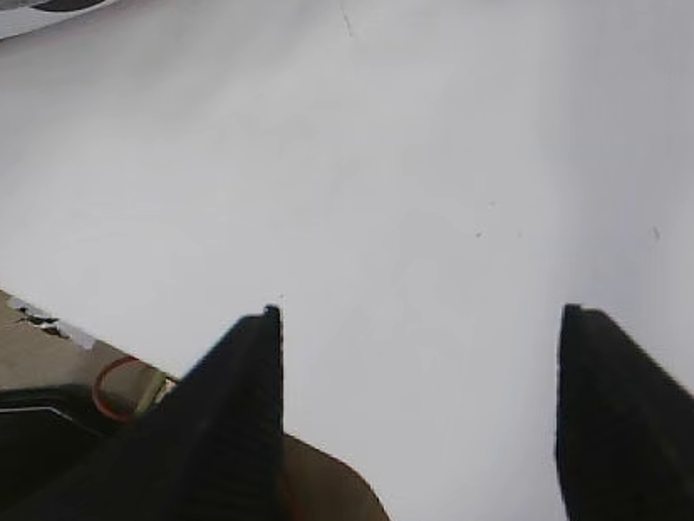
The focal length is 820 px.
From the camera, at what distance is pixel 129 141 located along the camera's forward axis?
448 mm

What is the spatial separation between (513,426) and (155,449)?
0.35m

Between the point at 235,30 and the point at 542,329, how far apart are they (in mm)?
232

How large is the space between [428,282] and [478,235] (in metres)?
0.04

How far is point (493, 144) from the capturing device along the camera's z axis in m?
0.44

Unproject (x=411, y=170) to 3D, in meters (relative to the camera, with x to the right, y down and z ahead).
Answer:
(0.034, -0.049, 0.438)

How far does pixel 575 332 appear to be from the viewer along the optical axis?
4.36 inches

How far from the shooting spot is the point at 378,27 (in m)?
0.45

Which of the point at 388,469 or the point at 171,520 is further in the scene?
the point at 388,469

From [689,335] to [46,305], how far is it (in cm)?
33.0

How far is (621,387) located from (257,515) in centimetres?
4.8

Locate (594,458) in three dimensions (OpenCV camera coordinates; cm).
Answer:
(3.0, 2.4, 10.1)

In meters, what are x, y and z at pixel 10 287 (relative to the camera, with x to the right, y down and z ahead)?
(-0.170, 0.013, 0.441)

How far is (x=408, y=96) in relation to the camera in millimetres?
444

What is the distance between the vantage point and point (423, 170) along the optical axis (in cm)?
43.8

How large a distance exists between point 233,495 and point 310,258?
338 mm

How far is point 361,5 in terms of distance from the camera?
45.2cm

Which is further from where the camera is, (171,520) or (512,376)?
(512,376)

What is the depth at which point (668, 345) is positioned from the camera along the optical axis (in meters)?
0.42

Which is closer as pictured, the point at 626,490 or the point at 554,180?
the point at 626,490

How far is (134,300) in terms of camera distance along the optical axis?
17.19 inches
